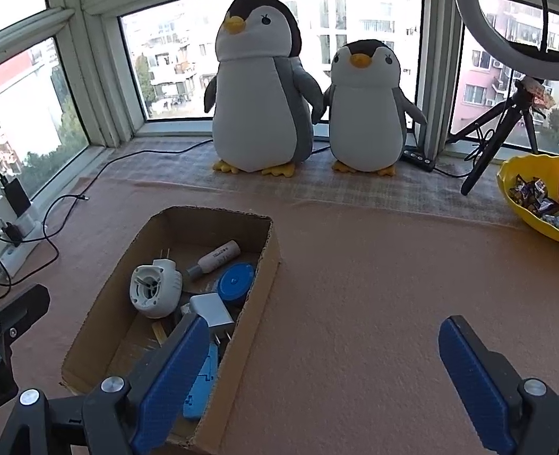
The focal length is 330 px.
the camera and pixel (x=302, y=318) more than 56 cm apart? no
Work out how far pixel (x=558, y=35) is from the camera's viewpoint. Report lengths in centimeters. ~31.9 cm
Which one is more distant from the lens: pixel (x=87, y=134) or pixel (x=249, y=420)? pixel (x=87, y=134)
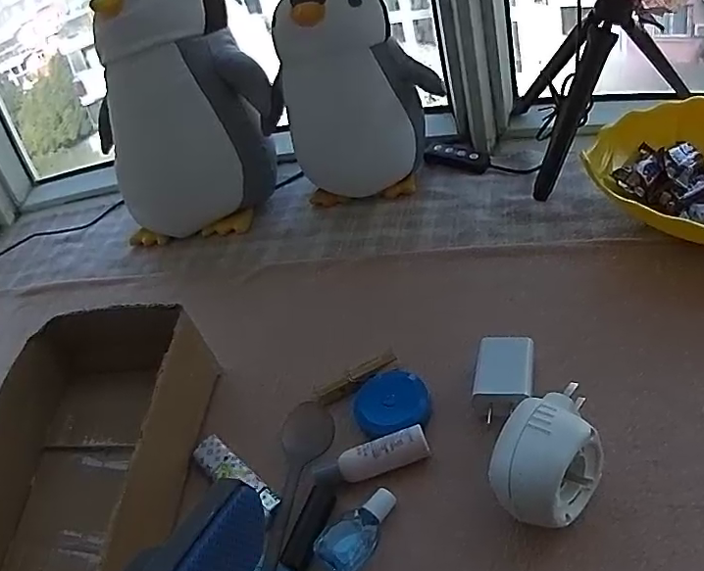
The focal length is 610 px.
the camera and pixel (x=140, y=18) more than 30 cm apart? yes
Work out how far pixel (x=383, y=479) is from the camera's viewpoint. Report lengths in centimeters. ~34.9 cm
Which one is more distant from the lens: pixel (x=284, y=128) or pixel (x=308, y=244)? pixel (x=284, y=128)
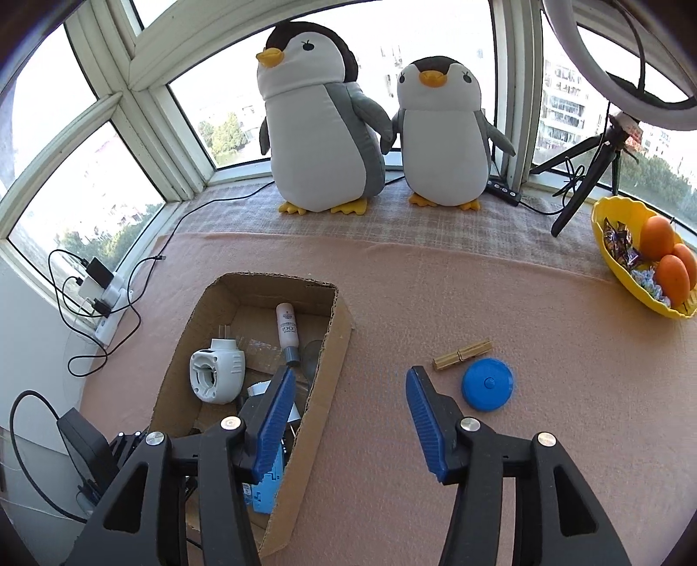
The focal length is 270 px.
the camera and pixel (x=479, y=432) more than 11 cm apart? no
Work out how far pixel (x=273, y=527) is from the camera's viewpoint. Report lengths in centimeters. ~14.2 cm
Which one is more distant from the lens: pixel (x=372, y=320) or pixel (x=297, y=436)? pixel (x=372, y=320)
